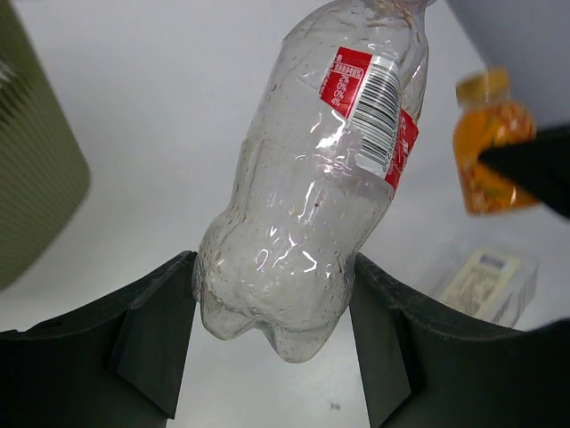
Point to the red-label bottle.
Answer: (325, 169)
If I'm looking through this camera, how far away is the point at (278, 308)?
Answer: 12.2 cm
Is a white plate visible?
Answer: no
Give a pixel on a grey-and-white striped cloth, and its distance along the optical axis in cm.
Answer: not in view
